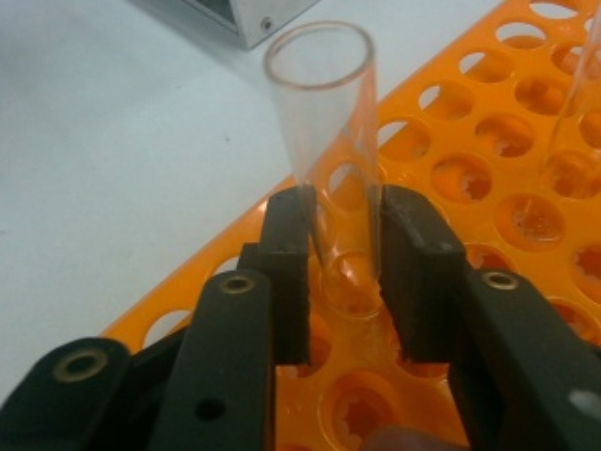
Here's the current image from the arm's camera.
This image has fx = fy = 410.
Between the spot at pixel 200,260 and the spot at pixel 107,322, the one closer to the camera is the spot at pixel 200,260.
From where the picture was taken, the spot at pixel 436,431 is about 9.0 cm away.
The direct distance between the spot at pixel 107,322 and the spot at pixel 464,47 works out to 17.1 cm.
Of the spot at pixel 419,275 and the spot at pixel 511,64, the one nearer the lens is the spot at pixel 419,275.
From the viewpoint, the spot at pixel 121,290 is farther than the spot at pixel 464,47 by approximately 2.4 cm.
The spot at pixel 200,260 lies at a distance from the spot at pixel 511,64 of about 12.3 cm.
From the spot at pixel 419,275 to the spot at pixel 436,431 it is 4.1 cm.
